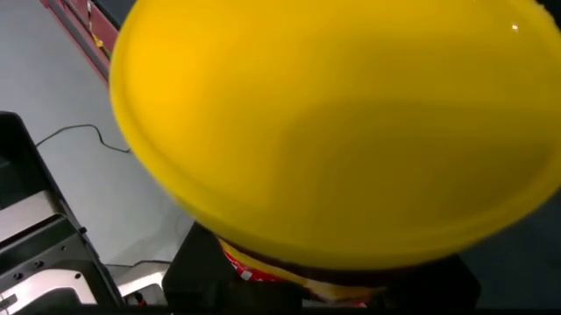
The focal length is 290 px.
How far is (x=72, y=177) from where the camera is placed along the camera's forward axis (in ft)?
4.160

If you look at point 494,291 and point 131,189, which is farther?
point 131,189

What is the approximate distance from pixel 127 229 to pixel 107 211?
130mm

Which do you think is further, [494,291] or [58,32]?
[58,32]

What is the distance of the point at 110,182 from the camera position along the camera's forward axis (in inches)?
49.85

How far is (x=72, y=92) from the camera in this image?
1414 millimetres

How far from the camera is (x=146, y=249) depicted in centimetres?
114.6

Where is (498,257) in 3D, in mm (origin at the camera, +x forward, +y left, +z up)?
(231, -174, -79)

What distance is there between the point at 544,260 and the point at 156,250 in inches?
46.62

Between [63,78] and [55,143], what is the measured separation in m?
0.366

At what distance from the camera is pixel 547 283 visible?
0.223 m

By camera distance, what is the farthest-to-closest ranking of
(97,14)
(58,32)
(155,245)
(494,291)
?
1. (58,32)
2. (155,245)
3. (97,14)
4. (494,291)

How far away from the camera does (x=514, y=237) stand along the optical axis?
0.239 metres

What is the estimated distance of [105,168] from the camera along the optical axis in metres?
1.293

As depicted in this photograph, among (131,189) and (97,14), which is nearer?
(97,14)

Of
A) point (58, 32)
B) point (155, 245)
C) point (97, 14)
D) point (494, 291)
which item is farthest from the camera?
point (58, 32)

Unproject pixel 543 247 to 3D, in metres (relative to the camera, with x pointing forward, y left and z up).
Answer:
(0.237, -0.214, -0.072)

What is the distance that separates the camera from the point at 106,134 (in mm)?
1364

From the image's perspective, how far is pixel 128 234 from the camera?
1.175 metres

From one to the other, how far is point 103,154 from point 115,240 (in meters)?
0.404

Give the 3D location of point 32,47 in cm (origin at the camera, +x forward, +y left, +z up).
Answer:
(143.7, 124.0, 55.6)

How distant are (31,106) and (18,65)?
0.238 m

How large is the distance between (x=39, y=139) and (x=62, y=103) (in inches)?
8.13
